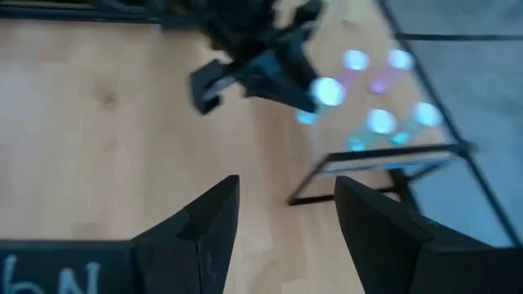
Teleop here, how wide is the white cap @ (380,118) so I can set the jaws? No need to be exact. 3 centimeters.
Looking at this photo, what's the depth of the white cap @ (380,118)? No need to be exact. 28 centimeters.
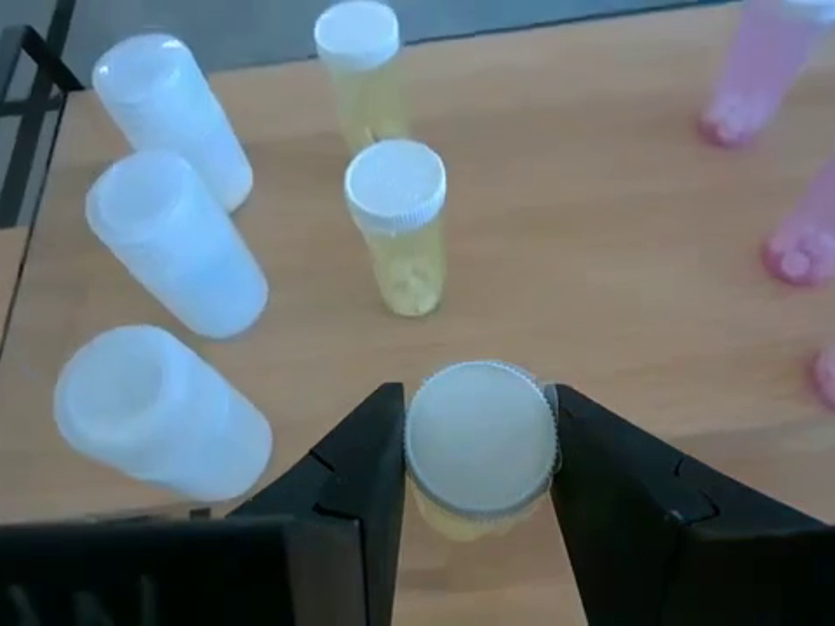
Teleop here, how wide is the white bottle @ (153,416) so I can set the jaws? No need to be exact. 3 centimeters.
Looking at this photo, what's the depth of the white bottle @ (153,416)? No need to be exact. 12 centimeters.
